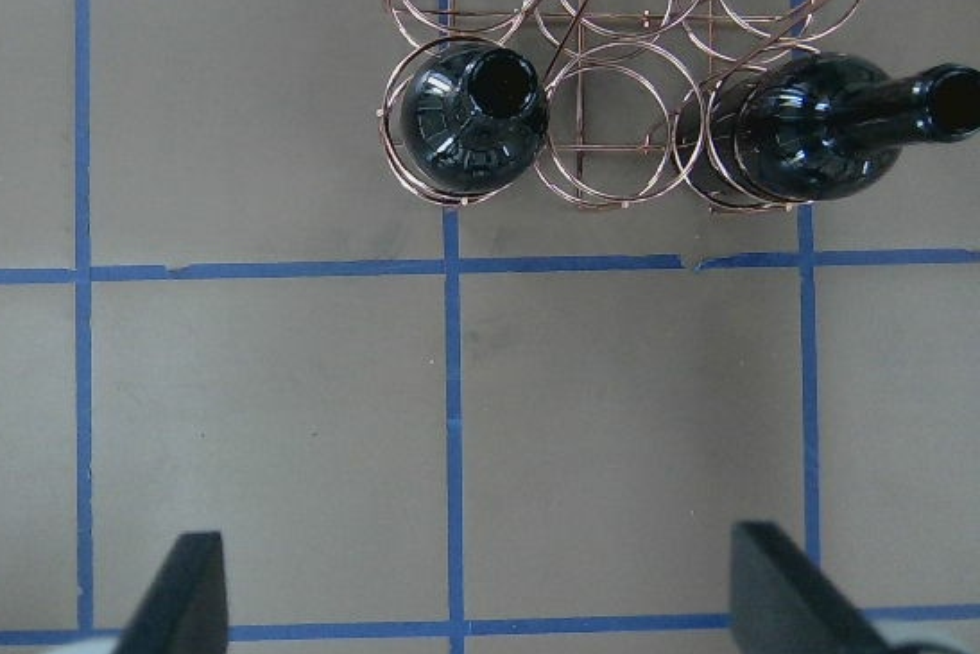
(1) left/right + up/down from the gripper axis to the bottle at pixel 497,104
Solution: Right: 1.9 centimetres, up: 9.4 centimetres
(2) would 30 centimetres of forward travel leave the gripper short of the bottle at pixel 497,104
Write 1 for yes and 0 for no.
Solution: 0
